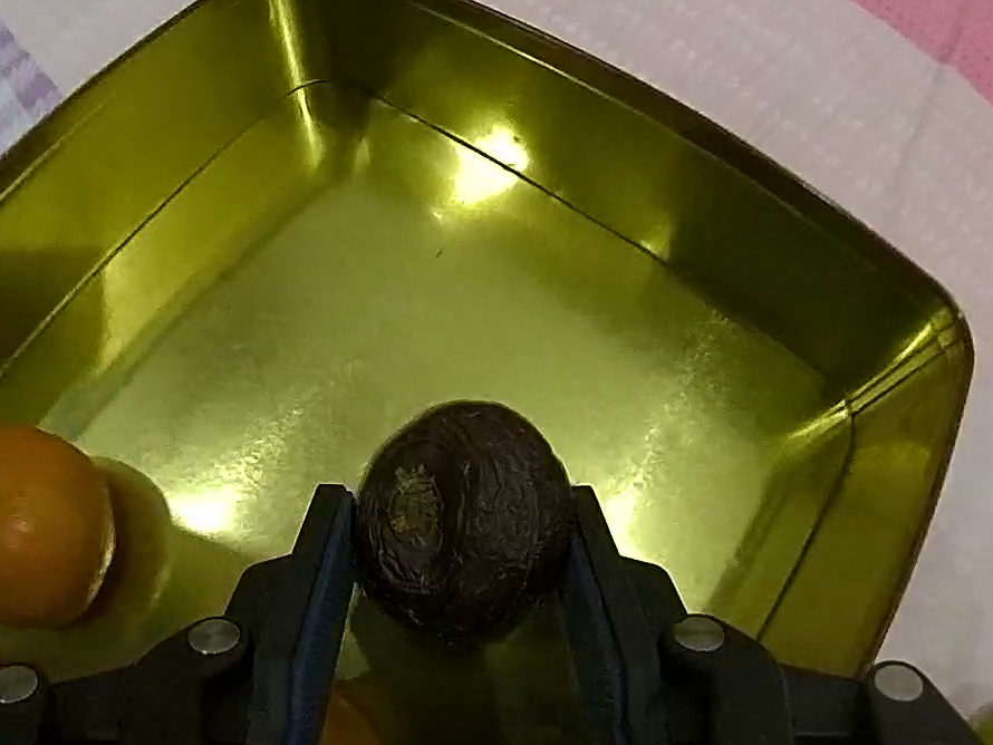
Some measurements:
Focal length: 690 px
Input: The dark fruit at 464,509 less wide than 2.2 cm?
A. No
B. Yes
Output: A. No
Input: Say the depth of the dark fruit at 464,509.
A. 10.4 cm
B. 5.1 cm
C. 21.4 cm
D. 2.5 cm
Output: A. 10.4 cm
